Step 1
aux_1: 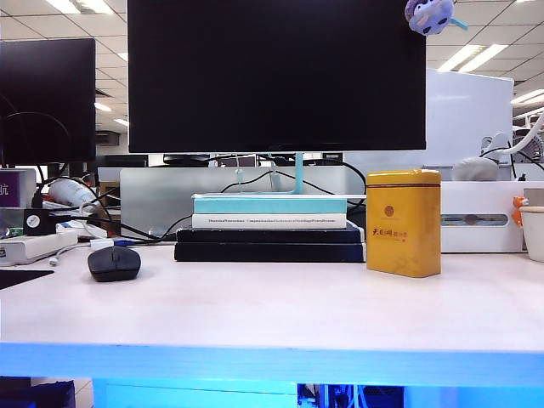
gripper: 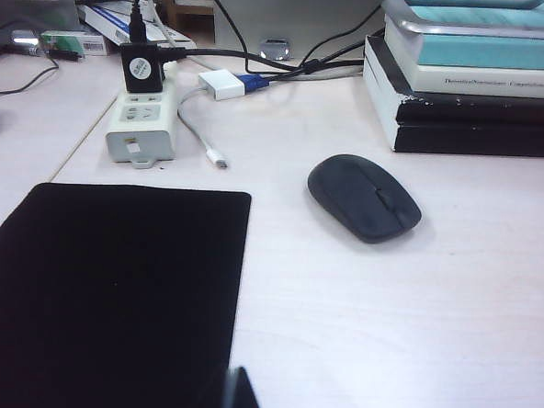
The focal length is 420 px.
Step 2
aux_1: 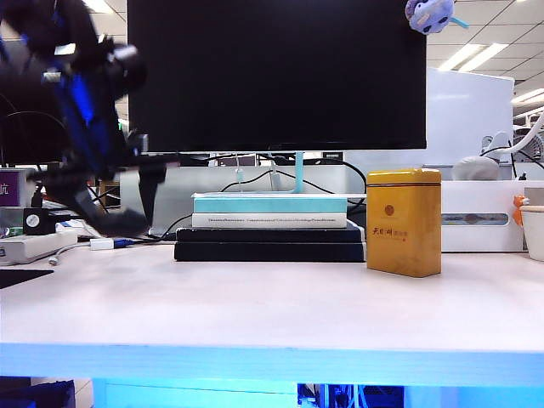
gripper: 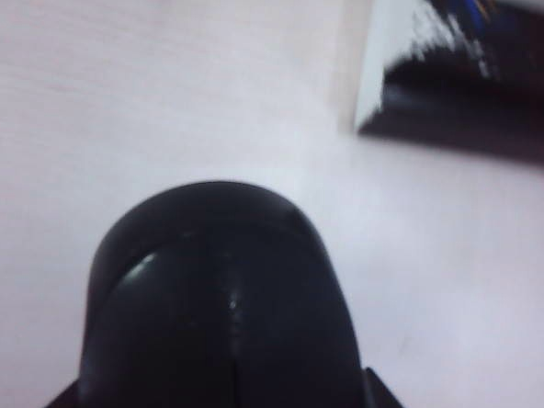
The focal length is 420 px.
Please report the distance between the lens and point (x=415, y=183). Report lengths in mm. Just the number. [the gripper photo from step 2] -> 173
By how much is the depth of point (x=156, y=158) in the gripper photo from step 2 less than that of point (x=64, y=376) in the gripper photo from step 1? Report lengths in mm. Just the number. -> 54
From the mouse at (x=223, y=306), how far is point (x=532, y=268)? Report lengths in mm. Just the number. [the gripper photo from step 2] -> 155
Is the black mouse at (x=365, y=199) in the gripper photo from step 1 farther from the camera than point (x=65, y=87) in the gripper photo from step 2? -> Yes.
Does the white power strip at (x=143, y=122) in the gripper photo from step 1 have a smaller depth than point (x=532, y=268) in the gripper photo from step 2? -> No.
